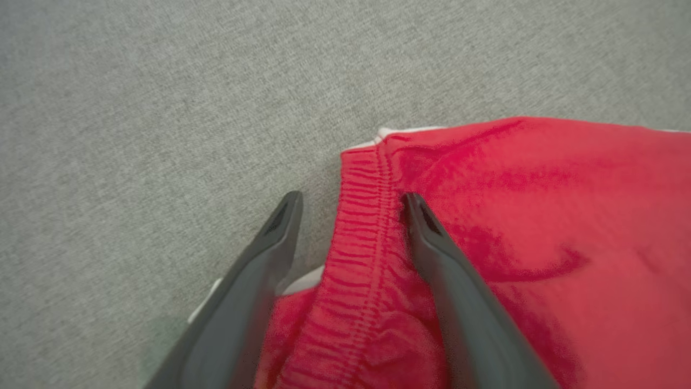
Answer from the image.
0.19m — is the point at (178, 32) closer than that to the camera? Yep
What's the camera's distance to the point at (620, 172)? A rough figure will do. Approximately 0.11m.
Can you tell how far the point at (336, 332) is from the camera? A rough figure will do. Roughly 0.09m.
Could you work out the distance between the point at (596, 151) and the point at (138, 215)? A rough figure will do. Straight line: 0.19m.
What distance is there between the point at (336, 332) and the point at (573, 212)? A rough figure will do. About 0.11m apart.
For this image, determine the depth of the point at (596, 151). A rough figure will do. Its depth is about 0.11m.
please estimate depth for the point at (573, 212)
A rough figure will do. I'd say 0.11m.
